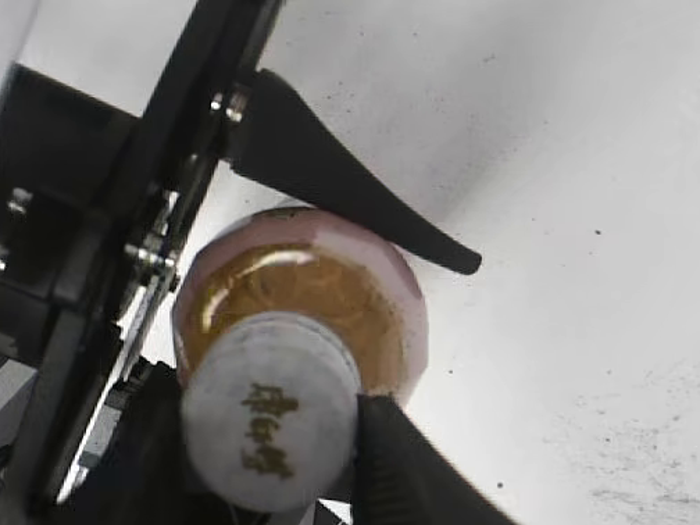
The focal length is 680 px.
The camera sees the white-grey cap at (x=270, y=409) at a depth of 0.108 meters.
A gripper closing on the white-grey cap at (x=270, y=409) needs an opening of about 0.028 meters.
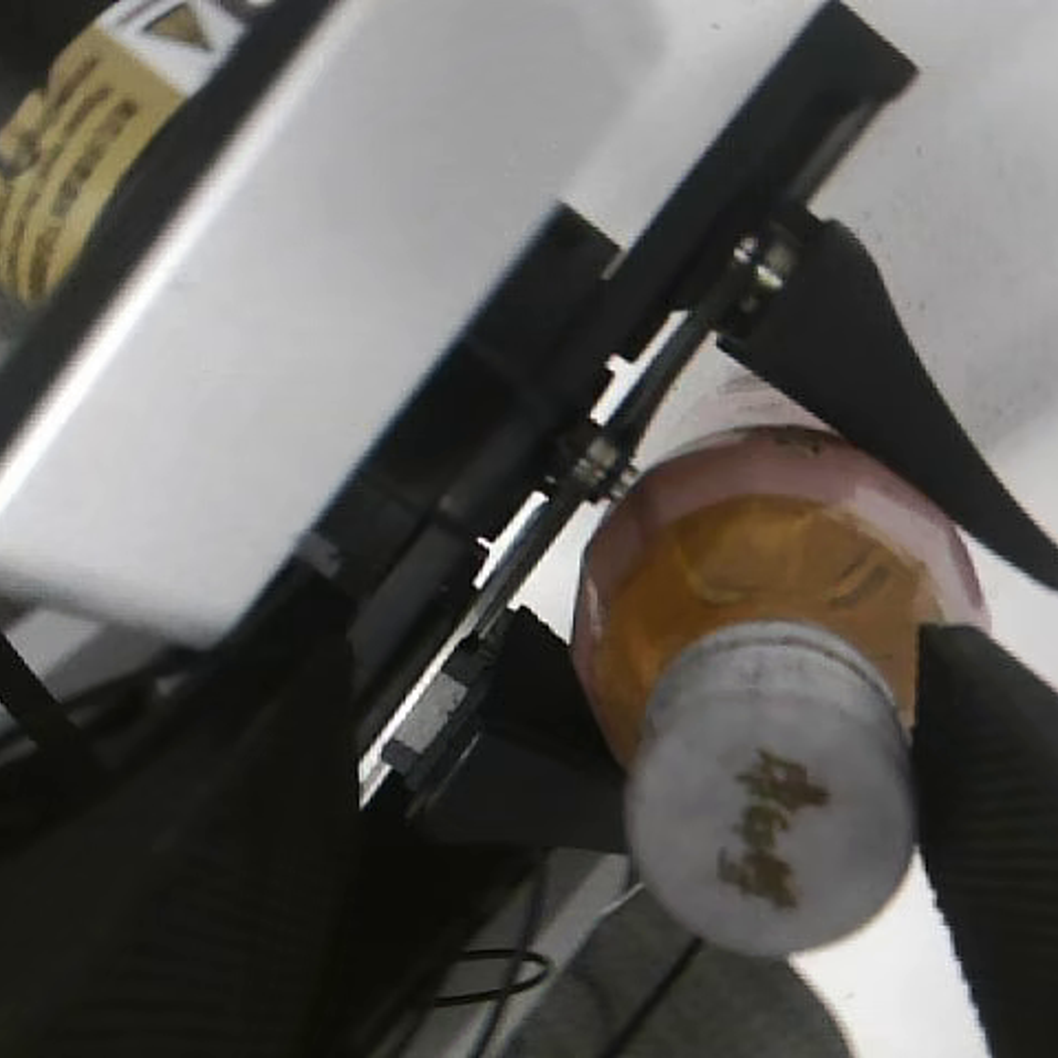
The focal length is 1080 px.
The camera sees the bottle at (x=765, y=578) at a depth of 0.140 meters.
